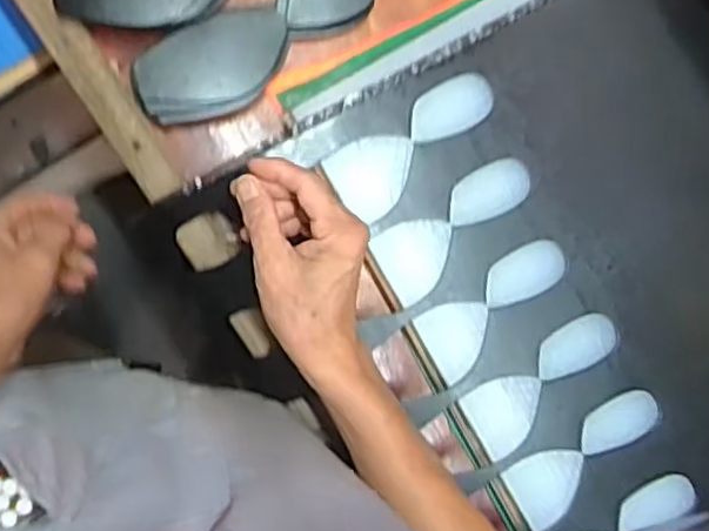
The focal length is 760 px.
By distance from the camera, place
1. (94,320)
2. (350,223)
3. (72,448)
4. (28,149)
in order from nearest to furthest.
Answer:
1. (72,448)
2. (350,223)
3. (28,149)
4. (94,320)

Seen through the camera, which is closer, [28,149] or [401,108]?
[401,108]

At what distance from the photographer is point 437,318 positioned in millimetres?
596

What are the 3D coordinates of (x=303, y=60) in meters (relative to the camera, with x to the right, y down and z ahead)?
(-0.042, -0.171, 0.634)

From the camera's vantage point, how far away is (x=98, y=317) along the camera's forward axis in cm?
151.3

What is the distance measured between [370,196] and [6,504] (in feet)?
1.105

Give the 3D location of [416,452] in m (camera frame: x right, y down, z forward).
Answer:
(0.043, 0.129, 0.523)

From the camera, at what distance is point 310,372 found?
495 mm

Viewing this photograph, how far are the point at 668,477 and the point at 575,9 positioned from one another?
15.17 inches

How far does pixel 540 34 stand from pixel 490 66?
4.6 cm

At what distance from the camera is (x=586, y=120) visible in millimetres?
602

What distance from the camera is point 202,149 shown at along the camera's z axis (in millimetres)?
623

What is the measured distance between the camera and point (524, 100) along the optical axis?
596mm

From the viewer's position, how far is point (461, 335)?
0.600 meters

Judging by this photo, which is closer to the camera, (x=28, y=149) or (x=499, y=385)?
(x=499, y=385)

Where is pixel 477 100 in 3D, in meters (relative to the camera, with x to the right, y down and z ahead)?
(0.097, -0.130, 0.596)

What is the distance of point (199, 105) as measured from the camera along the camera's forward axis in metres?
0.587

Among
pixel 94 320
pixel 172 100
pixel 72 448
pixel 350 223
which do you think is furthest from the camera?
pixel 94 320

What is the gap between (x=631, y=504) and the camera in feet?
2.044

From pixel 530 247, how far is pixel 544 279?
0.092 ft

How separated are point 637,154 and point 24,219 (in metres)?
0.482

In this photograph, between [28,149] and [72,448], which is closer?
[72,448]

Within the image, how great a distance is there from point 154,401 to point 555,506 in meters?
0.334
